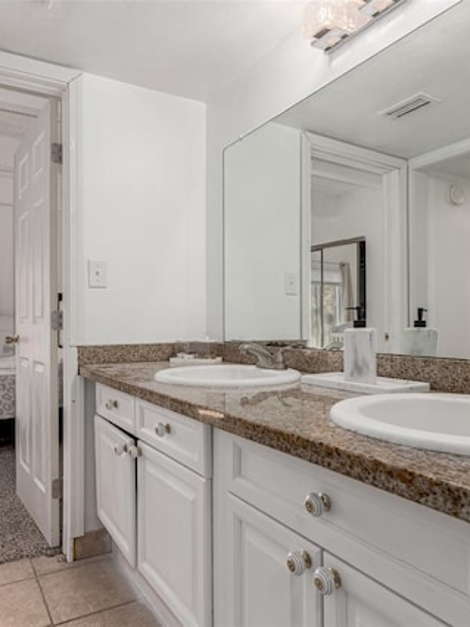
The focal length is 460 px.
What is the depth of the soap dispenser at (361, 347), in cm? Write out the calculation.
Edges: (362, 317), (362, 384)
Real size ≈ 18.0 cm
Size in pixels = 384 - 317 = 67 px
Distance from the camera = focal length × real size / size in pixels = 460 × 18.0 / 67 = 123.6 cm
